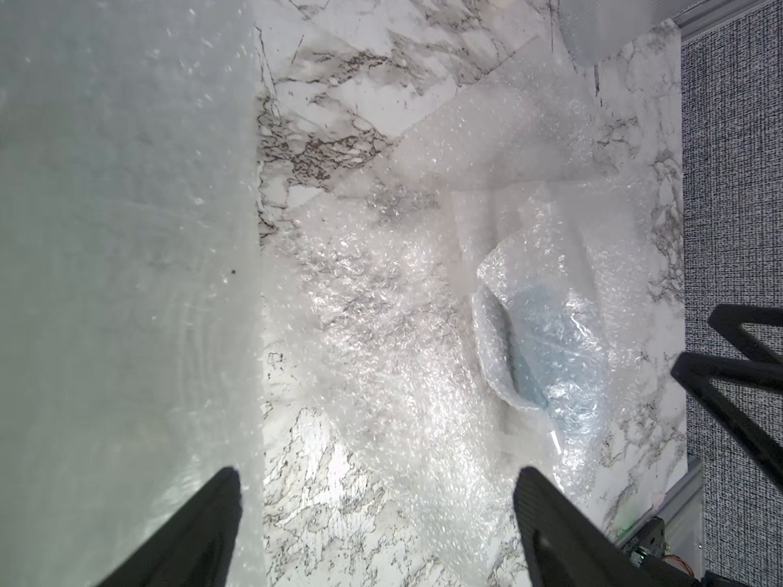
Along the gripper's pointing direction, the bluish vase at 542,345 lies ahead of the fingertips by 6 inches.
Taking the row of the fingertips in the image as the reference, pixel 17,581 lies below it.
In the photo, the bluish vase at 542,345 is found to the right of the gripper.
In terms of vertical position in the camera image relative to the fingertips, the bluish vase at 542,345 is further up.
